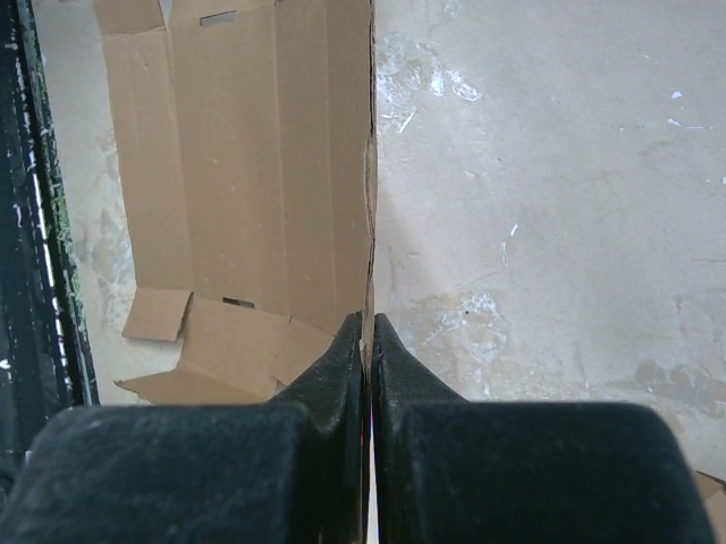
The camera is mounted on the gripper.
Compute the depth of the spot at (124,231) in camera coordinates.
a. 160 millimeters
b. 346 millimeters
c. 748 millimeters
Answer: b
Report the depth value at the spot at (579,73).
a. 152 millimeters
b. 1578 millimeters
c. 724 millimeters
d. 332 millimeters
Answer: d
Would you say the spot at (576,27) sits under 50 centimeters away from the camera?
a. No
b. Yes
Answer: b
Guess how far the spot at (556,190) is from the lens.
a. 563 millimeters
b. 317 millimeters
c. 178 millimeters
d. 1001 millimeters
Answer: b
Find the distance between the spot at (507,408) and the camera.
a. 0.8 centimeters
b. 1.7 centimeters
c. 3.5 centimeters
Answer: c
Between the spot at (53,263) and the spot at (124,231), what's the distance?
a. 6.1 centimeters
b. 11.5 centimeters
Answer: a
